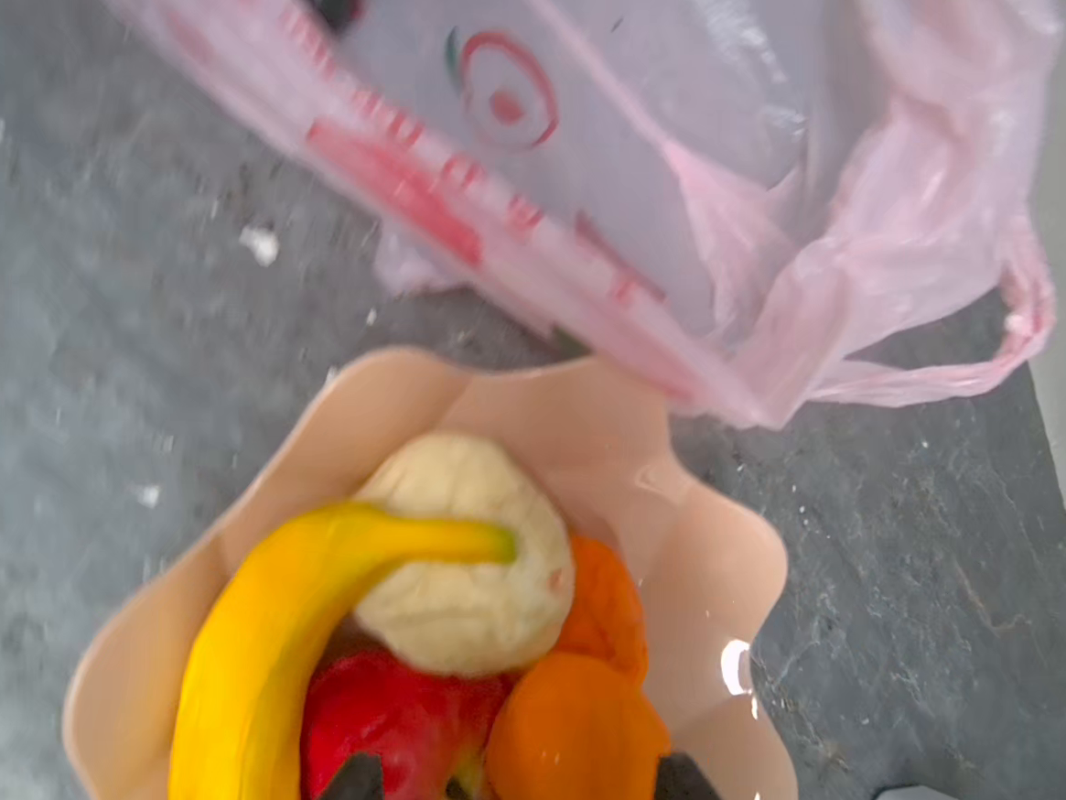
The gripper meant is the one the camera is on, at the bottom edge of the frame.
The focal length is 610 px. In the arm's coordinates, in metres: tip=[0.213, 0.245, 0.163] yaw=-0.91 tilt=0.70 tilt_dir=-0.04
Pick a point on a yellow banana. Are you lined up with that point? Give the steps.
Yellow banana: pixel (332, 552)
Spot straight below the gripper: (360, 633)
Gap right in the picture ≈ -0.011 m
Gap up in the picture ≈ 0.024 m
Picture right, in the arm's axes = (cos(yaw), sin(yaw)) = (cos(-0.91), sin(-0.91)) = (0.614, -0.790)
Picture up, in the arm's axes = (-sin(yaw), cos(yaw)) = (0.790, 0.614)
Move = gap right · picture right + gap up · picture up = -0.011 · (0.614, -0.790) + 0.024 · (0.790, 0.614) = (0.012, 0.023) m
Goal = tip + move = (0.213, 0.245) + (0.012, 0.023) = (0.225, 0.268) m
Length of the move = √(0.012² + 0.023²) = 0.026 m
Lined up (within 0.02 m)? 0.026 ≥ 0.02, so no
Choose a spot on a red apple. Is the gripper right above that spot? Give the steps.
Red apple: pixel (393, 712)
Spot straight below the gripper: (360, 633)
Gap right in the picture ≈ 0.009 m
Gap up in the picture ≈ -0.022 m
Picture right, in the arm's axes = (cos(yaw), sin(yaw)) = (cos(-0.91), sin(-0.91)) = (0.614, -0.790)
Picture up, in the arm's axes = (-sin(yaw), cos(yaw)) = (0.790, 0.614)
Move = gap right · picture right + gap up · picture up = 0.009 · (0.614, -0.790) + (-0.022) · (0.790, 0.614) = (-0.012, -0.021) m
Goal = tip + move = (0.213, 0.245) + (-0.012, -0.021) = (0.201, 0.224) m
Length of the move = √((-0.012)² + (-0.021)²) = 0.024 m
Lined up (within 0.02 m)? 0.024 ≥ 0.02, so no
